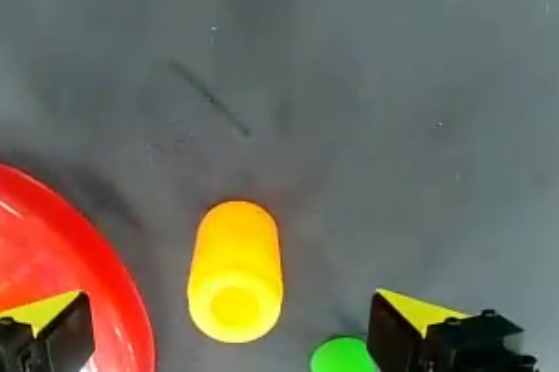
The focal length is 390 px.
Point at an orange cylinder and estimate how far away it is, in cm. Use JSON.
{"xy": [235, 275], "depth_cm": 10.3}
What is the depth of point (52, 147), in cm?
14.8
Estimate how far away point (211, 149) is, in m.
0.147
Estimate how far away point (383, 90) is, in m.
0.141
